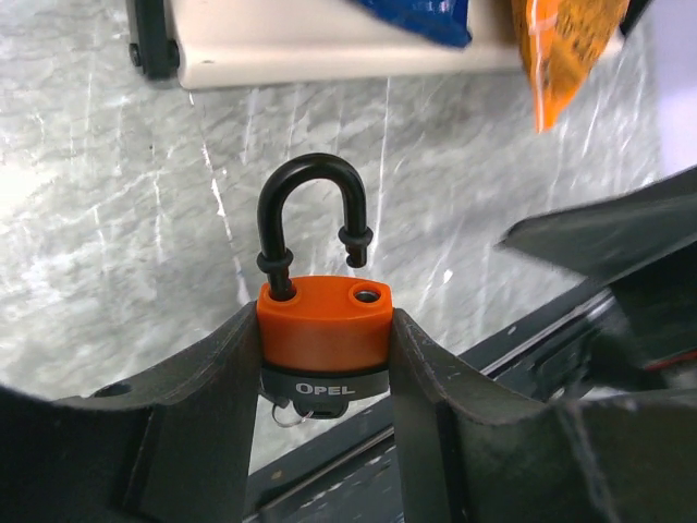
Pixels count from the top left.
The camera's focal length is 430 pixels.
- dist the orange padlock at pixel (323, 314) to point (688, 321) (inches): 6
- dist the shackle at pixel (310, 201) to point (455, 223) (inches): 6
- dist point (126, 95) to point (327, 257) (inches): 6
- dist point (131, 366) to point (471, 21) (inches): 13
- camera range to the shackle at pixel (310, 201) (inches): 12
